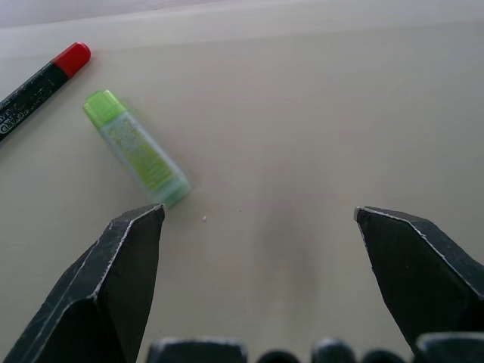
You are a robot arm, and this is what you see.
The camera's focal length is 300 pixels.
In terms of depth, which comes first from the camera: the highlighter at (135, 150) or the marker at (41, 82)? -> the highlighter
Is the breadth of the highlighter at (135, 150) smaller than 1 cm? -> no
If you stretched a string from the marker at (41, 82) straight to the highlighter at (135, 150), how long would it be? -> 13.5 cm
